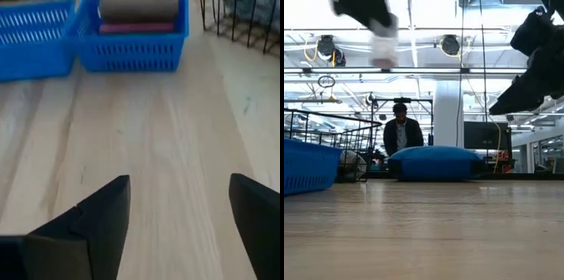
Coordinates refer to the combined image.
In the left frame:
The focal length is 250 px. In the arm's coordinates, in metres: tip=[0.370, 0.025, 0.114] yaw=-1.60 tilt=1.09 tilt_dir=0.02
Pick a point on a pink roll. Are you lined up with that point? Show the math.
Pink roll: pixel (137, 28)
Where the gripper would land, going straight down: (183, 260)
Error right in the image ≈ -0.042 m
Error up in the image ≈ 0.281 m
Image right, in the arm's axes = (cos(yaw), sin(yaw)) = (cos(-1.60), sin(-1.60)) = (-0.029, -1.000)
Image up, in the arm's axes = (-sin(yaw), cos(yaw)) = (1.000, -0.029)
Move = error right · image right + error up · image up = -0.042 · (-0.029, -1.000) + 0.281 · (1.000, -0.029) = (0.282, 0.034) m
New position = tip + move = (0.370, 0.025) + (0.282, 0.034) = (0.652, 0.059) m
Distance to move = √(0.282² + 0.034²) = 0.284 m
Lined up (within 0.02 m)? 0.284 ≥ 0.02, so no
